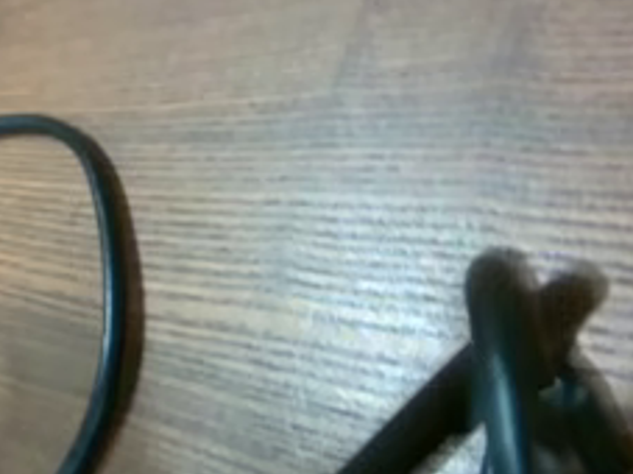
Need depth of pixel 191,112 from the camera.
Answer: Pixel 191,112 sits about 22.9 cm away.
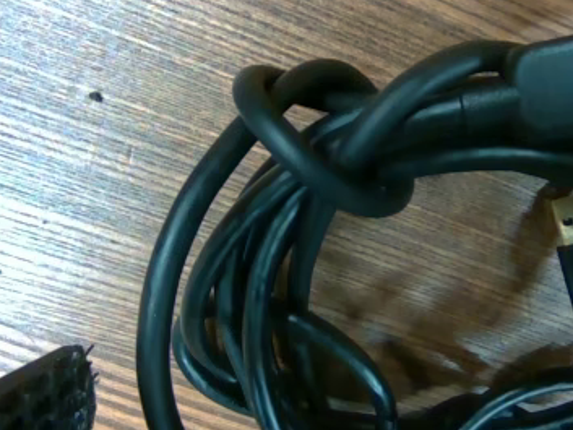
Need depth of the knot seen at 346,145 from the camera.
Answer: The knot seen at 346,145 sits about 9.3 cm away.
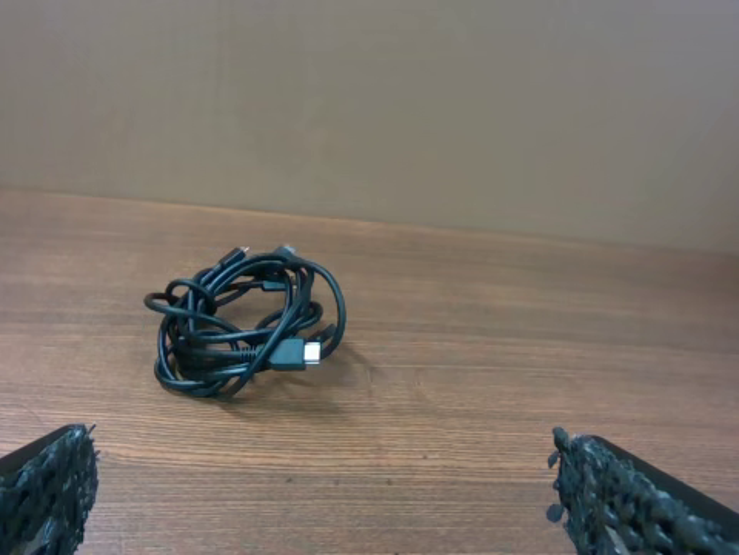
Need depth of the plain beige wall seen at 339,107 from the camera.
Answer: The plain beige wall seen at 339,107 sits about 56.4 cm away.
